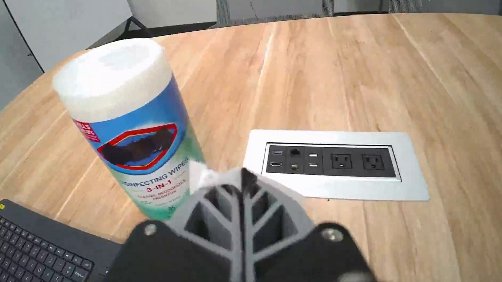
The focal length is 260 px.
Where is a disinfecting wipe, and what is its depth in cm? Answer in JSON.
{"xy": [118, 90], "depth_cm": 20.2}
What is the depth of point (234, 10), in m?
1.017
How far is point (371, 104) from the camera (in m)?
0.446
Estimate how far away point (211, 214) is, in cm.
8.4
